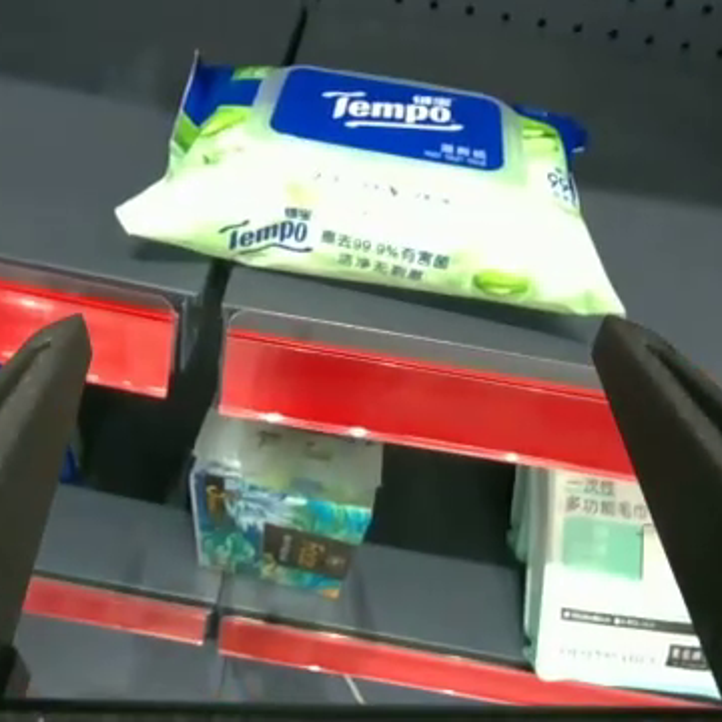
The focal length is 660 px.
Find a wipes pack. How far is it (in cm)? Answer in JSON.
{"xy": [382, 181], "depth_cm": 25.4}
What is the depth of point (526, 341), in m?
0.280
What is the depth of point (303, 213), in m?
0.264
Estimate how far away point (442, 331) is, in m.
0.279
